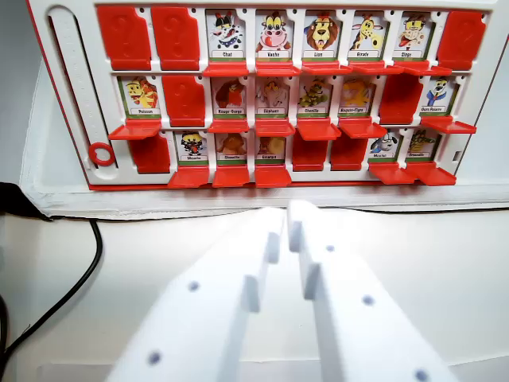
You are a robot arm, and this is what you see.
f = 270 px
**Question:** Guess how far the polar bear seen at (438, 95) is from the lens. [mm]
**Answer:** It's roughly 215 mm from the lens.

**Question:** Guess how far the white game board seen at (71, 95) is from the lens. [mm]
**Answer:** It's roughly 196 mm from the lens.

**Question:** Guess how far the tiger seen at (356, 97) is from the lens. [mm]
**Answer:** It's roughly 211 mm from the lens.

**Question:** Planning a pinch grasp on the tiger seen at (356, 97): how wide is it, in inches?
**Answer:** Best guess: 0.8 in.

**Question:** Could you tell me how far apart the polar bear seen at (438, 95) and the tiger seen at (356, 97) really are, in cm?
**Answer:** It's about 6.5 cm.

